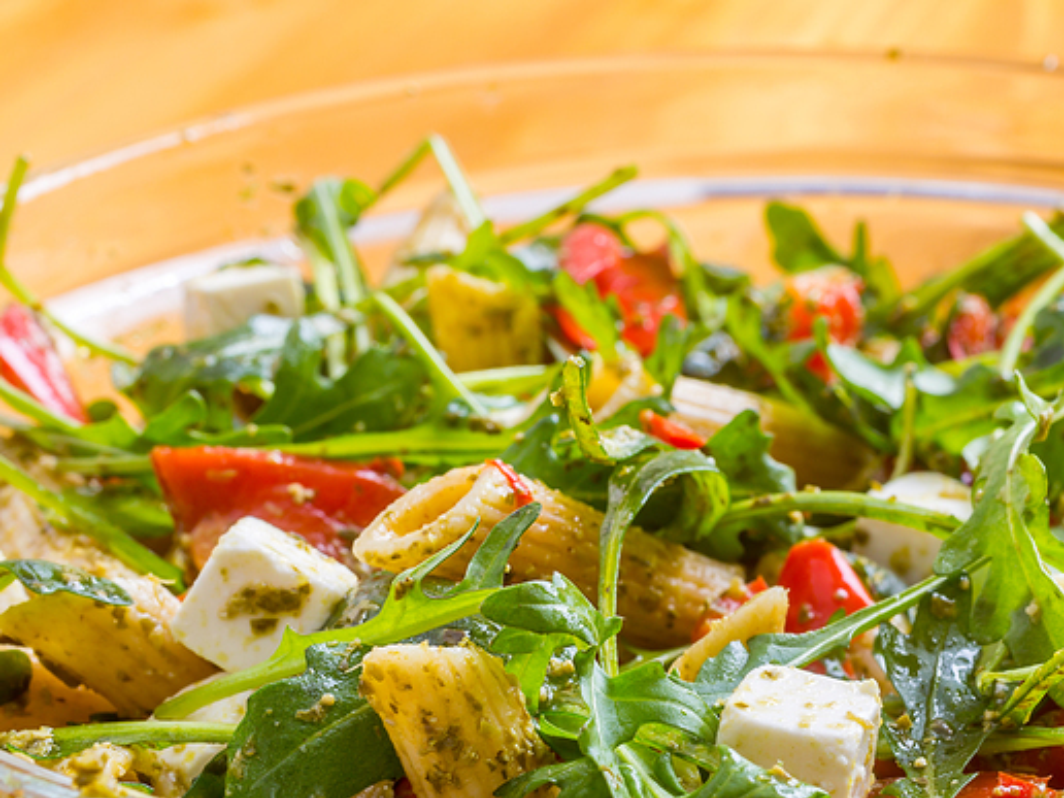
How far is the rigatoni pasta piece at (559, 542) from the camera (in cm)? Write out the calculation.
Endpoints: (385, 508), (729, 610)
True size ≈ 4.5 cm
Size in pixels = sqrt((729 - 385)^2 + (610 - 508)^2) = 359 px
Focal length ≈ 4160 px
Distance = focal length * true size / size in pixels = 4160 * 4.5 / 359 = 52.1 cm
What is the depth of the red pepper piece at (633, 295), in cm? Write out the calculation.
Endpoints: (563, 238), (655, 344)
True size ≈ 2.2 cm
Size in pixels = sqrt((655 - 563)^2 + (344 - 238)^2) = 140 px
Distance = focal length * true size / size in pixels = 4160 * 2.2 / 140 = 65.4 cm
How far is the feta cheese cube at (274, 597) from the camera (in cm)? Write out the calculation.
Endpoints: (301, 537), (220, 668)
True size ≈ 1.9 cm
Size in pixels = sqrt((301 - 220)^2 + (668 - 537)^2) = 154 px
Distance = focal length * true size / size in pixels = 4160 * 1.9 / 154 = 51.3 cm
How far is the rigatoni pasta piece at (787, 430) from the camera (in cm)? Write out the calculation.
Endpoints: (675, 383), (866, 478)
True size ≈ 2.9 cm
Size in pixels = sqrt((866 - 675)^2 + (478 - 383)^2) = 213 px
Distance = focal length * true size / size in pixels = 4160 * 2.9 / 213 = 56.6 cm
